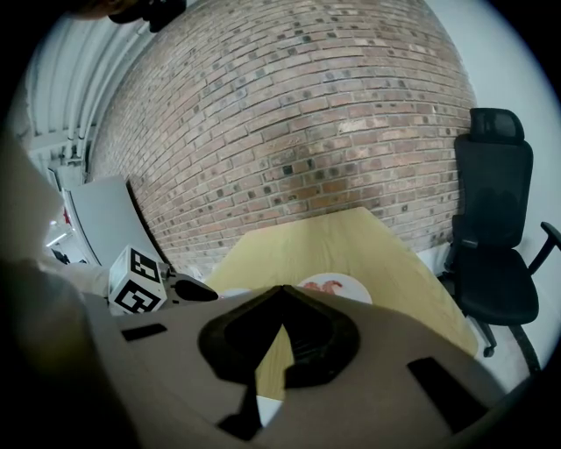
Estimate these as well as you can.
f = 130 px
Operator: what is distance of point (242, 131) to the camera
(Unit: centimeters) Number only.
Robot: 52.1
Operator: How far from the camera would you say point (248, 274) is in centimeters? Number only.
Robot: 36.9
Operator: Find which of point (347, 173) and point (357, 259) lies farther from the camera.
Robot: point (347, 173)
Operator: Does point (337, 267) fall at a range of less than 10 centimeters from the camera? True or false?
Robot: False.
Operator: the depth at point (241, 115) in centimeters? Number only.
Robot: 49.1
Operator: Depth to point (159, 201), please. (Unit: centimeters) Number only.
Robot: 78.2
